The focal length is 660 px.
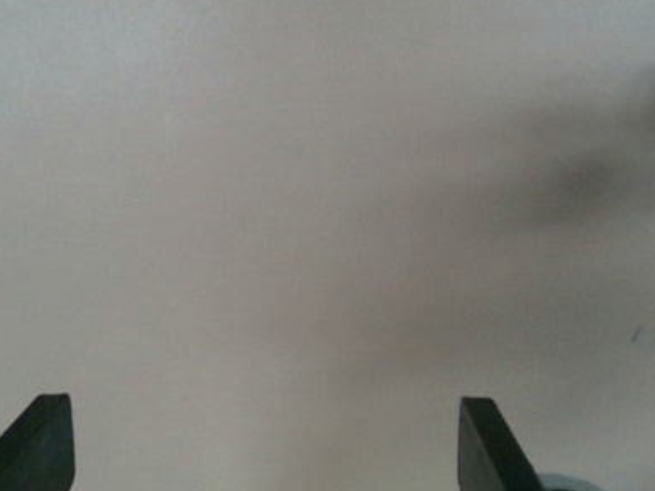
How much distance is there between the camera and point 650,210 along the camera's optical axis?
0.619 m

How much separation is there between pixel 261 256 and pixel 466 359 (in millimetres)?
224

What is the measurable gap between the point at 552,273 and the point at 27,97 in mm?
510

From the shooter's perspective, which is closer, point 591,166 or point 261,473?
point 591,166

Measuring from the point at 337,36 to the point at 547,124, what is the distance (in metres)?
0.206

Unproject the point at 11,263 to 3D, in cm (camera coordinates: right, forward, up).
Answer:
(-29.8, 60.9, -1.6)

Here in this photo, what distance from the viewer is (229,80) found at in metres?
0.569

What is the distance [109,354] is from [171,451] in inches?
4.68

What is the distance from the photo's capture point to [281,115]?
0.580 metres

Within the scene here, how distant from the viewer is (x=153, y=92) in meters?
0.569

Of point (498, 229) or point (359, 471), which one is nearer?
point (498, 229)

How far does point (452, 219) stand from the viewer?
61.3 cm

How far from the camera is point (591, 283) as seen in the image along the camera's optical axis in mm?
637

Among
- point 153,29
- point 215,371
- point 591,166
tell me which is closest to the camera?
point 153,29

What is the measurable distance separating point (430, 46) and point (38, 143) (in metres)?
0.362

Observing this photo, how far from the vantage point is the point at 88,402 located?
653 millimetres

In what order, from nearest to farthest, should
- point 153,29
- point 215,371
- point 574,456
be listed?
point 153,29 < point 215,371 < point 574,456

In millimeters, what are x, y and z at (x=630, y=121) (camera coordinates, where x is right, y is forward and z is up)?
(274, 594, 113)

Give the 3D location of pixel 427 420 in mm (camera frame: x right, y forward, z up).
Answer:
(99, 672, -173)

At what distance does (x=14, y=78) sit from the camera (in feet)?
1.837

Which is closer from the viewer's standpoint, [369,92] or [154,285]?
[369,92]

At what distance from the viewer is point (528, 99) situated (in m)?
0.584

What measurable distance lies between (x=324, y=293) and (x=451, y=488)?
0.249m
